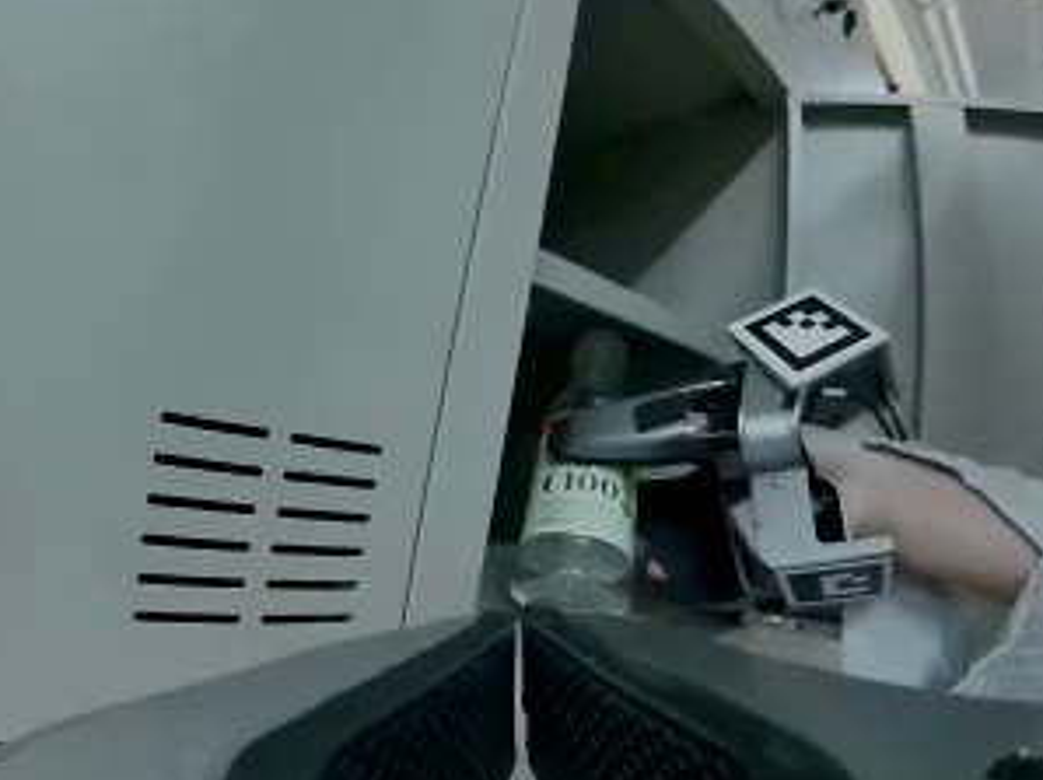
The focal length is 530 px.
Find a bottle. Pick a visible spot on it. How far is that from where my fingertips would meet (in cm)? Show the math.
Where the fingertips would meet: pixel (532, 593), depth ≈ 11.0 cm
Bottle: pixel (572, 564), depth ≈ 25.9 cm
Forward = object depth - fingertip depth = 25.9 - 11.0 = 14.9 cm
Right of the fingertips ≈ 3.1 cm
Down from the fingertips ≈ 5.7 cm
Straight-line distance = √(forward² + right² + down²) = √(14.9² + 3.1² + 5.7²) = 16.3 cm
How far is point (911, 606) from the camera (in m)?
0.212
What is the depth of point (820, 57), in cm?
44.5
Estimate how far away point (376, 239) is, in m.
0.163
